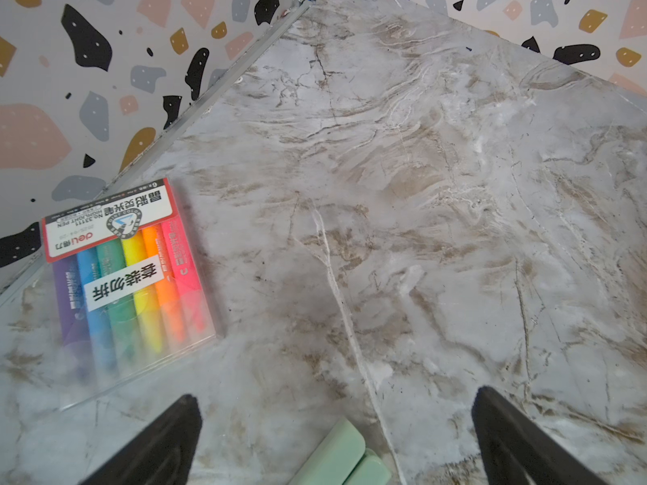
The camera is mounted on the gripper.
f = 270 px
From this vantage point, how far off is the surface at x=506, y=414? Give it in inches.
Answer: Estimated at 2.9in.
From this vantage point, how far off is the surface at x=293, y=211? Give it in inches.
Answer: Estimated at 9.5in.
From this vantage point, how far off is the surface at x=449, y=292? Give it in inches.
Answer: Estimated at 8.5in.
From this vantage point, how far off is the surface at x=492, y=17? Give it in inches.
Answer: Estimated at 14.0in.
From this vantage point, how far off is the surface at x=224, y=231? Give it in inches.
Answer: Estimated at 9.1in.
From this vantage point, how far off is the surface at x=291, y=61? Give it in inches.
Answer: Estimated at 12.6in.
